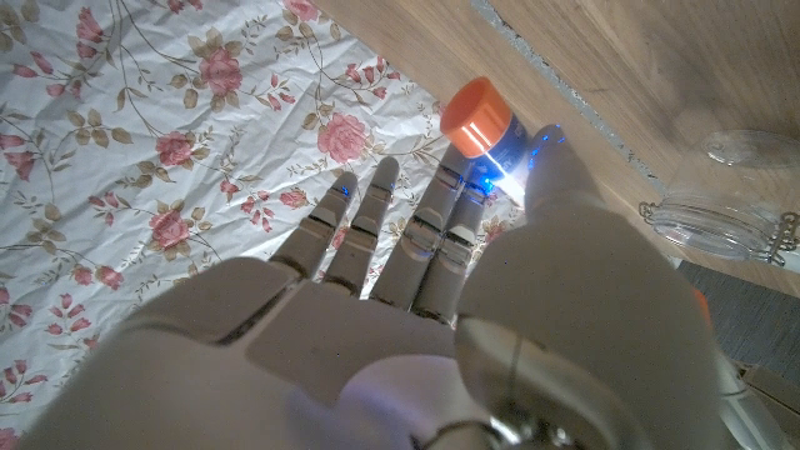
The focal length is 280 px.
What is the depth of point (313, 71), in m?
0.448
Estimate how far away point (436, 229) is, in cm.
12.6
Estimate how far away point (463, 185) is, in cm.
13.4
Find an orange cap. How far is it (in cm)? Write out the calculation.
Pixel: (476, 118)
Opposite edges: (455, 95), (497, 140)
Span in pixels = sqrt((497 - 455)^2 + (140 - 95)^2) = 62 px
Physical span ≈ 2.6 cm
Distance = focal length * physical span / span in pixels = 280 * 2.6 / 62 = 11.7 cm
